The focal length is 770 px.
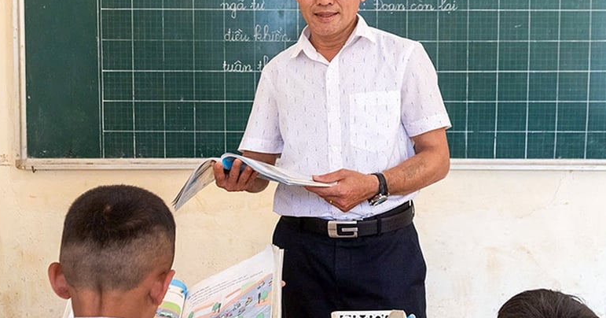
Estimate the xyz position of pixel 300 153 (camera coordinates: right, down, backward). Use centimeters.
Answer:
(-1, -1, -212)

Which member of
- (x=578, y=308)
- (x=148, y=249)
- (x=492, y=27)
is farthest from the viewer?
(x=492, y=27)

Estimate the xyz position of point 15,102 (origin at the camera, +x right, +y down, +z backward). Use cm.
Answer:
(-111, -22, -301)

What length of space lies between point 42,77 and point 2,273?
0.81 m

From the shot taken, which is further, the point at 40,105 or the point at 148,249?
the point at 40,105

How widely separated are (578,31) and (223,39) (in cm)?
137

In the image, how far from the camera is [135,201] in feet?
4.25

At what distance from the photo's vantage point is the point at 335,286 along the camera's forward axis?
2085 mm

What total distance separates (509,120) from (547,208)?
389 mm

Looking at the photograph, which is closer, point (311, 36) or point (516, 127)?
point (311, 36)

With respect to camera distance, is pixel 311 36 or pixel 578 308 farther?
pixel 311 36

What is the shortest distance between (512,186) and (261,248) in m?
1.03

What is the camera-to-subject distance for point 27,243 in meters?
3.12

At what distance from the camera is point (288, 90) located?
216cm

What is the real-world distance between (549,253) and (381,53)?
4.48ft

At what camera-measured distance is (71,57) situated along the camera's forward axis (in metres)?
3.00

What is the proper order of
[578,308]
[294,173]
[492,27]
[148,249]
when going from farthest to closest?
1. [492,27]
2. [294,173]
3. [148,249]
4. [578,308]

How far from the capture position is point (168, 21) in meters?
2.97

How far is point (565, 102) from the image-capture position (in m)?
2.94

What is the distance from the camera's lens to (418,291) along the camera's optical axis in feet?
7.03

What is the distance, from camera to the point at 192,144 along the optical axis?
9.91 feet

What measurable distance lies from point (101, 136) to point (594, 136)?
1.92 metres

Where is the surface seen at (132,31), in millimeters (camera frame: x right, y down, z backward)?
(-656, -492, -2980)
